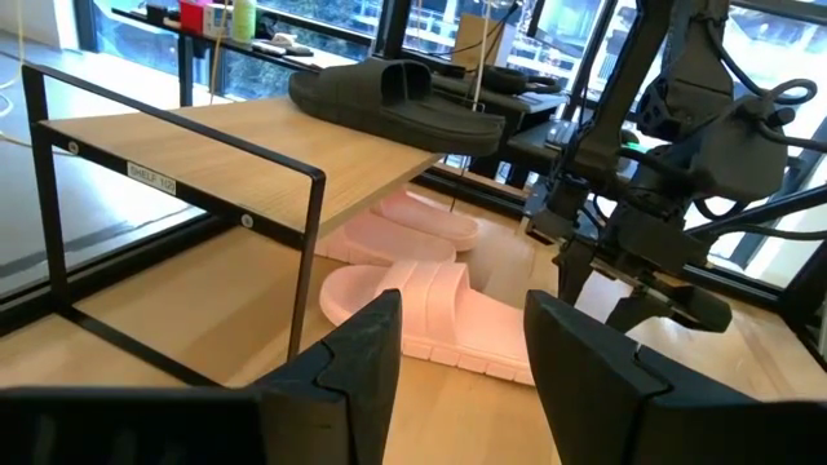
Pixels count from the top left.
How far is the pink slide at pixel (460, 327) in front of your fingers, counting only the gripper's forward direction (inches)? about 9.0 inches
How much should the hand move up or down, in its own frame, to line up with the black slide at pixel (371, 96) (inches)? 1.8 inches up
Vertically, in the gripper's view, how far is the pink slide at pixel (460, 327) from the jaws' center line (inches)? 5.8 inches down
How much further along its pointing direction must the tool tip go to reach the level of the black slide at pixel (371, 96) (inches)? about 13.2 inches
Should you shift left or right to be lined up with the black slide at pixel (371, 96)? left
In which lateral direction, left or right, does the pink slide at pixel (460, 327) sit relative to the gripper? right
